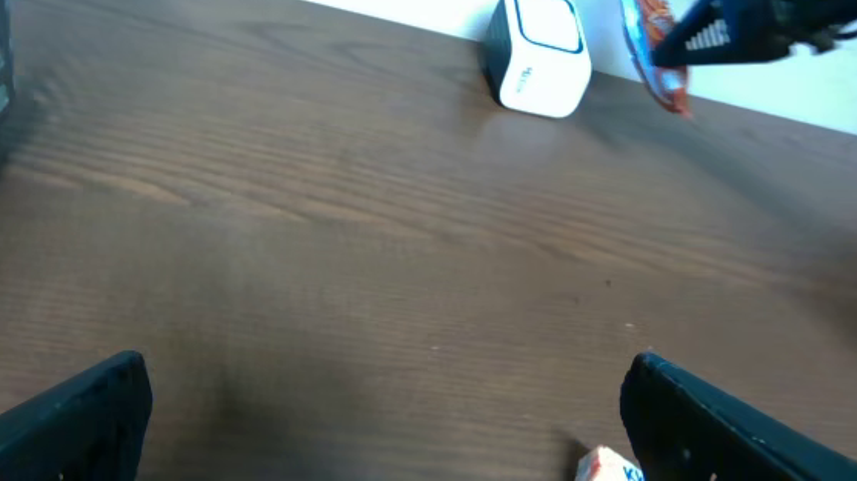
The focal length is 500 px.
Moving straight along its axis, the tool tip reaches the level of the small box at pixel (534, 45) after 42.6 centimeters.
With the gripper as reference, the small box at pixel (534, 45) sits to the right.
